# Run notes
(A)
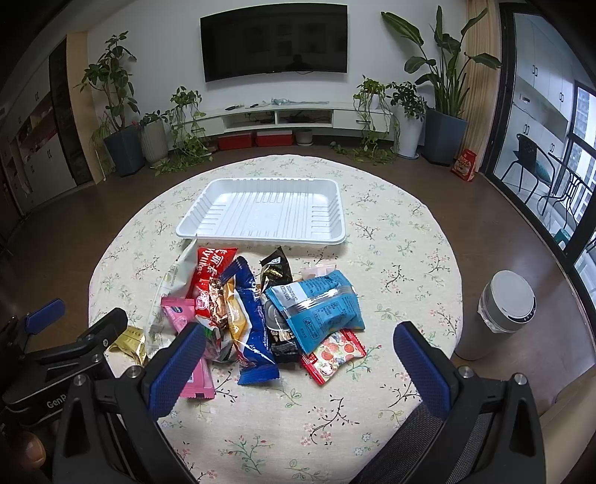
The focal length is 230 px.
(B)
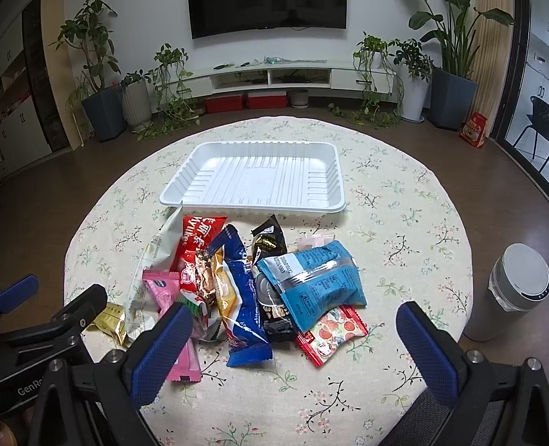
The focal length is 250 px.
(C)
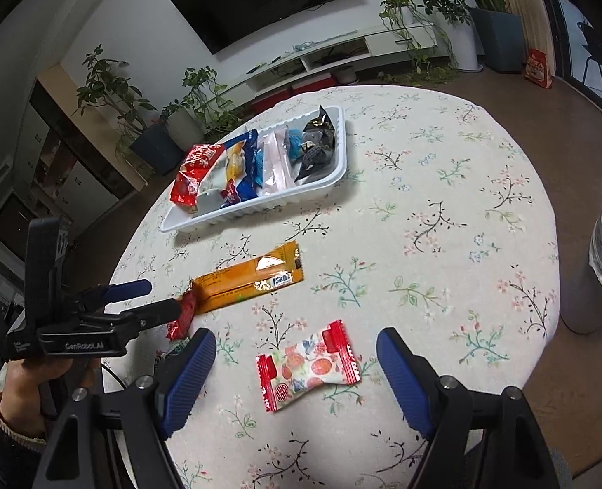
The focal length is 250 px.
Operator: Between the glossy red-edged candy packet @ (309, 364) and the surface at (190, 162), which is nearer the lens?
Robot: Looking at the surface at (190, 162) and the glossy red-edged candy packet @ (309, 364), the camera sits closer to the glossy red-edged candy packet @ (309, 364).
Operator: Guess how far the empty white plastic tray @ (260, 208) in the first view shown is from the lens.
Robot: The estimated depth of the empty white plastic tray @ (260, 208) in the first view shown from the camera is 16.9 inches.
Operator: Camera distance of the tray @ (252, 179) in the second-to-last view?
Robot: The estimated depth of the tray @ (252, 179) in the second-to-last view from the camera is 16.7 inches.
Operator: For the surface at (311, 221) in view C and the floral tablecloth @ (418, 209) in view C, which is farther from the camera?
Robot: For the surface at (311, 221) in view C versus the floral tablecloth @ (418, 209) in view C, the deeper object is the surface at (311, 221) in view C.
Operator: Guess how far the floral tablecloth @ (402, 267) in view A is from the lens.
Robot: The floral tablecloth @ (402, 267) in view A lies at roughly 12.7 inches from the camera.
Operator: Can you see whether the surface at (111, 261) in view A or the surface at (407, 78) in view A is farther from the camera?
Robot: Of the surface at (111, 261) in view A and the surface at (407, 78) in view A, the more remote from the camera is the surface at (407, 78) in view A.
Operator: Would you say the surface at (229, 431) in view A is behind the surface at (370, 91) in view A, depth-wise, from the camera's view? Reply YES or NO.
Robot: NO
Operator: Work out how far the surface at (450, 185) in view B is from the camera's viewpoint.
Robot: In camera coordinates, the surface at (450, 185) in view B has a depth of 46.0 inches.
